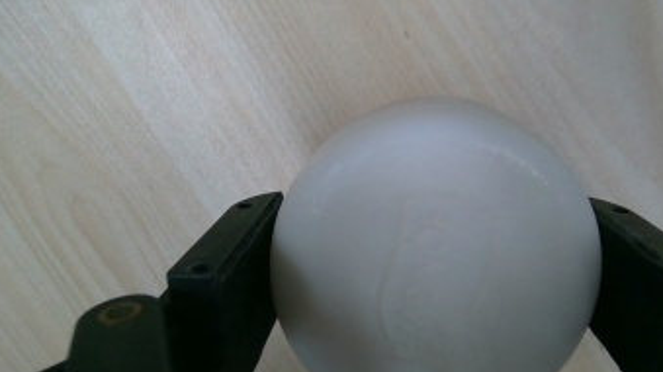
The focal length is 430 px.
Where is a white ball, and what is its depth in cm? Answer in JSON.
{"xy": [437, 251], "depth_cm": 7.1}
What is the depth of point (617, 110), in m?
0.130
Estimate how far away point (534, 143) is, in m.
0.074
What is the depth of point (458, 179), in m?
0.069
